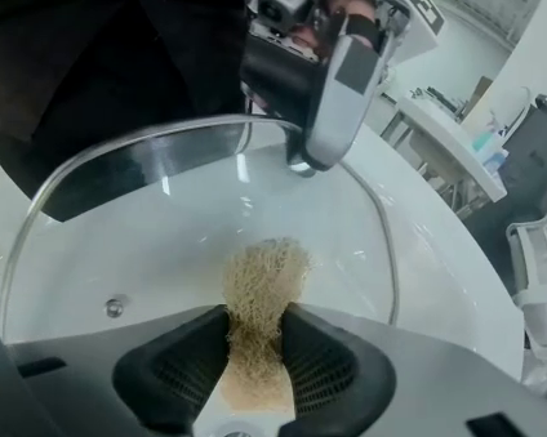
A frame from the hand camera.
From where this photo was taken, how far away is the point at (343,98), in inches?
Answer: 3.5 inches
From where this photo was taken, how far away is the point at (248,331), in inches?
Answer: 3.8 inches
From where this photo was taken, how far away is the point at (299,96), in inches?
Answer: 4.9 inches
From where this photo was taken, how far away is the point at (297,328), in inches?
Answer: 3.4 inches
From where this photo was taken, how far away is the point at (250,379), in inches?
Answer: 3.8 inches
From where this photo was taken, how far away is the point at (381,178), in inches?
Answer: 8.7 inches
